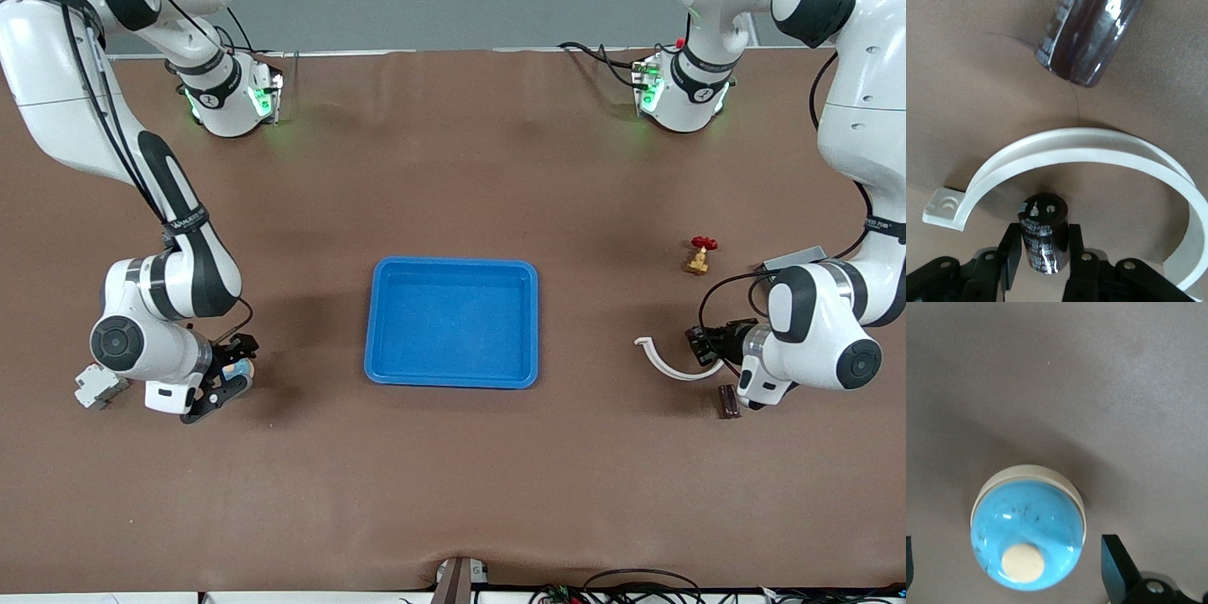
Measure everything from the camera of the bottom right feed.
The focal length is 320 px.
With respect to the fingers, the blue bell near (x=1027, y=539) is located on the right.
